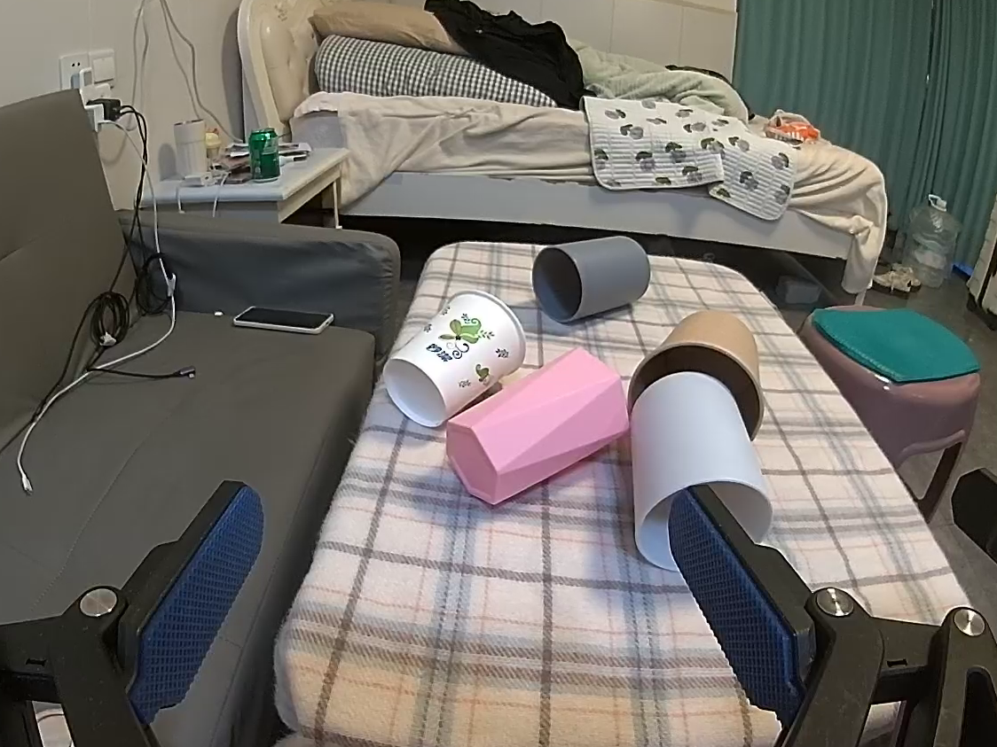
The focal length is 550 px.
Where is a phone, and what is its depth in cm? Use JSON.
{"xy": [255, 318], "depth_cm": 88.4}
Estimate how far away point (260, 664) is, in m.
0.414
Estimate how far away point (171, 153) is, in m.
1.182
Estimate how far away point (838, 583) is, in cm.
23.3
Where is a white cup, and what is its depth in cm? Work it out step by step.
Position in the image: (467, 346)
Opposite edges: (393, 400), (513, 312)
Span in pixels = √((513 − 393)² + (400 − 312)²) = 149 px
True span ≈ 10.1 cm
Distance from the camera = focal length × true span ÷ span in pixels = 550 × 10.1 ÷ 149 = 37.3 cm
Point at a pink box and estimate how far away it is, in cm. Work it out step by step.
Position in the image: (565, 410)
Opposite edges: (456, 472), (620, 380)
Span in pixels = √((620 − 456)² + (472 − 380)²) = 188 px
True span ≈ 10.9 cm
Distance from the camera = focal length × true span ÷ span in pixels = 550 × 10.9 ÷ 188 = 31.9 cm
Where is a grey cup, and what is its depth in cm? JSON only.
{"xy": [584, 278], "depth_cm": 46.3}
